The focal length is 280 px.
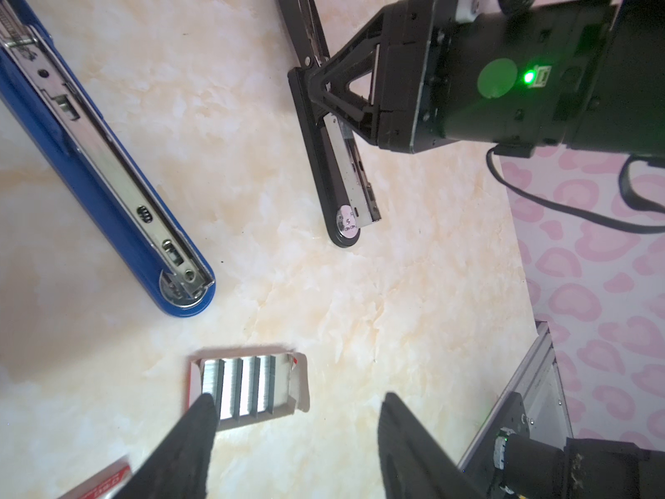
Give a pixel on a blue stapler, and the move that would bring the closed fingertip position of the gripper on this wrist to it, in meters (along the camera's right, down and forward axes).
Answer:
(97, 164), offset (-0.101, -0.089, 0.028)

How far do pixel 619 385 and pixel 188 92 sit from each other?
32.02 inches

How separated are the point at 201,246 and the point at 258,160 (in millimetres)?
79

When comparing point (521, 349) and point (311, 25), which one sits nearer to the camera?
point (311, 25)

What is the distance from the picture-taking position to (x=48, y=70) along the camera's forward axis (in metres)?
0.111

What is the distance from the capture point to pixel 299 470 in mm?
207

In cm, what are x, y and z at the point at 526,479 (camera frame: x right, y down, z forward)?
(22.4, 25.2, 36.2)

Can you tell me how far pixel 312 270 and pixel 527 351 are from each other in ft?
1.646

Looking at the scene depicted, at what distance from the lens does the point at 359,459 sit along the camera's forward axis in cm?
24.8

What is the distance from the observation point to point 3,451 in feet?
0.348

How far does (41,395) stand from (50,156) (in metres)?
0.110

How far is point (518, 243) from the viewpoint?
0.637 meters

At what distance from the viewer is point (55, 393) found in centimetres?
11.9

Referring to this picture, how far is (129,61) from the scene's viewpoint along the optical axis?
0.157m

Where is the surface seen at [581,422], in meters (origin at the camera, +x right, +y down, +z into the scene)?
(0.498, 0.328, 0.641)

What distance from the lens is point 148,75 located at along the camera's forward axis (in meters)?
0.164

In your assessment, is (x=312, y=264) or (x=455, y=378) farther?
(x=455, y=378)

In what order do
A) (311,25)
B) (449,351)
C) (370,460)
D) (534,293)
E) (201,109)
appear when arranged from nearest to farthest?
1. (201,109)
2. (311,25)
3. (370,460)
4. (449,351)
5. (534,293)
